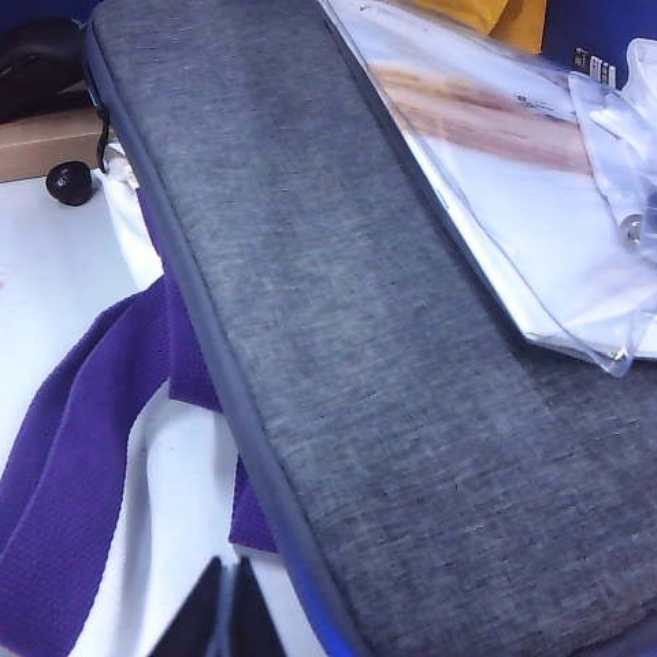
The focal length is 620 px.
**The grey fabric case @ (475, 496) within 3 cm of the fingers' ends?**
Nope.

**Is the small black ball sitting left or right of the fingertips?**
Left.

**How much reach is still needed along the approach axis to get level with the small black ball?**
33.6 cm.

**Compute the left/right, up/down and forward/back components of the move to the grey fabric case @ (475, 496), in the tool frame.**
5.1 cm to the right, 2.7 cm down, 4.1 cm forward.

